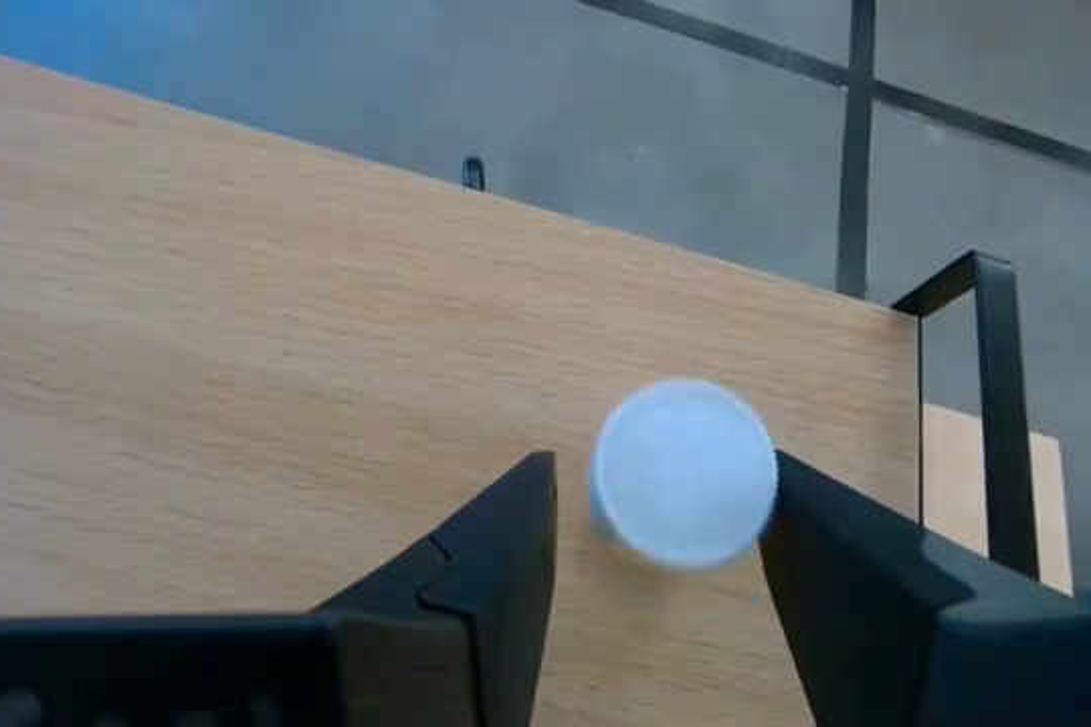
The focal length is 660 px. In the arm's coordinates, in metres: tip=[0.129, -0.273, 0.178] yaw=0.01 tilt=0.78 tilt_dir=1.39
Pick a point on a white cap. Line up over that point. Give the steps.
White cap: pixel (681, 465)
Going straight down, the gripper lands at: (666, 475)
Error right in the picture ≈ -0.004 m
Error up in the picture ≈ -0.004 m
Picture right, in the arm's axes = (cos(yaw), sin(yaw)) = (cos(0.01), sin(0.01)) = (1.000, 0.010)
Picture up, in the arm's axes = (-sin(yaw), cos(yaw)) = (-0.010, 1.000)
Move = error right × picture right + error up × picture up = -0.004 × (1.000, 0.010) + (-0.004) × (-0.010, 1.000) = (-0.004, -0.004) m
New position = tip + move = (0.129, -0.273) + (-0.004, -0.004) = (0.125, -0.277) m
Length of the move = √((-0.004)² + (-0.004)²) = 0.006 m
Lined up already (within 0.02 m)? 0.006 < 0.02, so yes
